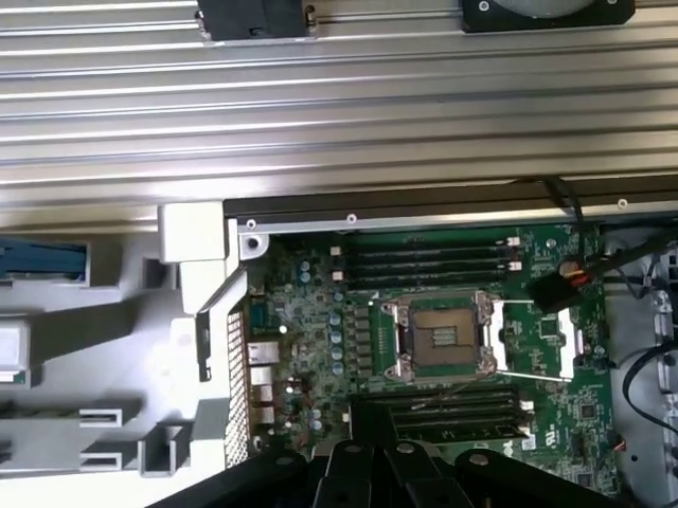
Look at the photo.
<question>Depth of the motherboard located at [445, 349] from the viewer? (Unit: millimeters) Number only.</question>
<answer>355</answer>
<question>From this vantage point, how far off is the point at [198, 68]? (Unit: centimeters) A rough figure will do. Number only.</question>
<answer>38</answer>
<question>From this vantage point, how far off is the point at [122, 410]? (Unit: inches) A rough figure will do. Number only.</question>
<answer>14</answer>
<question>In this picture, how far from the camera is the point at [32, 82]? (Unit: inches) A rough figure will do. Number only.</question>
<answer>15</answer>
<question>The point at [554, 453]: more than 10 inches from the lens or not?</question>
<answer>yes</answer>
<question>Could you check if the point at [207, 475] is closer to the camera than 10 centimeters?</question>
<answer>no</answer>
